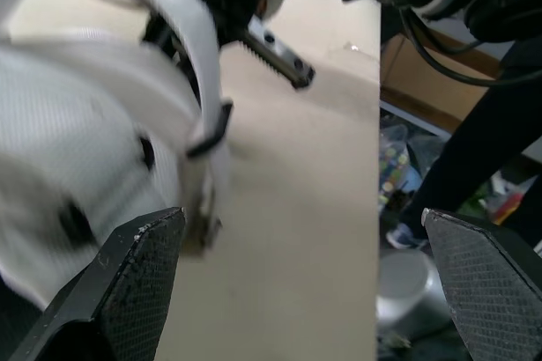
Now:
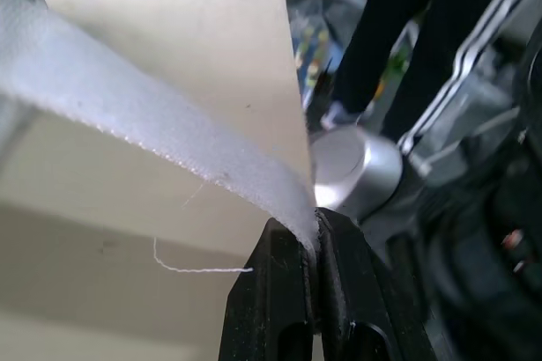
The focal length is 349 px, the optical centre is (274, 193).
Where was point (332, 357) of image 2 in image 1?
on the gripper
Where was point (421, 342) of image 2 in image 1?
on the gripper
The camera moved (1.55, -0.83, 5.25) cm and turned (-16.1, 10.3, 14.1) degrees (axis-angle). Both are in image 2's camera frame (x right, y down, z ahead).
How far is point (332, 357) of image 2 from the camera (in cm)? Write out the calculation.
Match in image 1: it moves with the camera, so can't triangulate
Depth: about 6.8 cm
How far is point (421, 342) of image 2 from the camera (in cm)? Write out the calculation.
Match in image 1: it moves with the camera, so can't triangulate
Depth: about 6.1 cm
